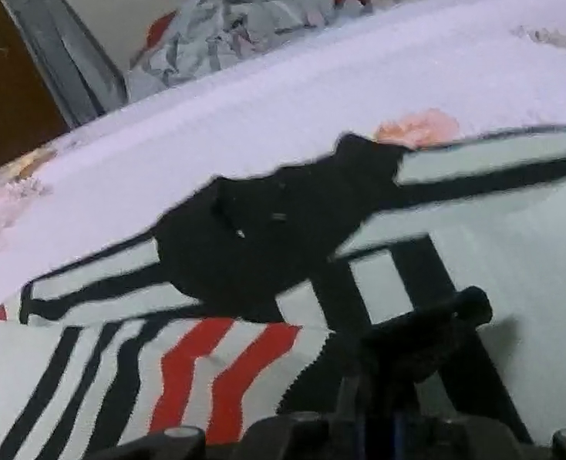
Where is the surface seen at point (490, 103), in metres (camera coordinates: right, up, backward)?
(0.120, 0.075, -0.317)

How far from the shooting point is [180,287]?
12.41 inches

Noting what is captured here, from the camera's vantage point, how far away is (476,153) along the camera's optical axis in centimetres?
28.3

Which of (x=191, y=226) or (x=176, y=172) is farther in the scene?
(x=176, y=172)

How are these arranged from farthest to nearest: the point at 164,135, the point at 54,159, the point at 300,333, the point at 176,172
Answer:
the point at 54,159 > the point at 164,135 > the point at 176,172 > the point at 300,333

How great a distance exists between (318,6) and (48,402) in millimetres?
1199

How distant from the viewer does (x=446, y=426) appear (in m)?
0.094

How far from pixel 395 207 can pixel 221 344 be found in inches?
4.27

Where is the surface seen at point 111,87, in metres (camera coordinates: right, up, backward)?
(-0.611, 0.495, -1.916)

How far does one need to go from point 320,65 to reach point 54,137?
1.895 meters

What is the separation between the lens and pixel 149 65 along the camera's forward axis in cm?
126.2

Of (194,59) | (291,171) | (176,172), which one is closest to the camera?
(291,171)

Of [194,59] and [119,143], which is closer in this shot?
[119,143]

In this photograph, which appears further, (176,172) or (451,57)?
(176,172)

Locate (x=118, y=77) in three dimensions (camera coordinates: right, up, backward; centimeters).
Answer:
(-59.7, 53.8, -194.5)

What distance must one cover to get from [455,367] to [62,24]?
1.926 metres

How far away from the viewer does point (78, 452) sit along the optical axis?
0.245 meters

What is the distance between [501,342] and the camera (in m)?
0.194

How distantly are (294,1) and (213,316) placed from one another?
46.61 inches

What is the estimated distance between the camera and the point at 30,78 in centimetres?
196.0

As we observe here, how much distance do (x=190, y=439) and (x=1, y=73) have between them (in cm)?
224.1

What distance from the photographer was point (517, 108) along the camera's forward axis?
0.993 ft

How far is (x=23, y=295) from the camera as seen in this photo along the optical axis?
38.1cm
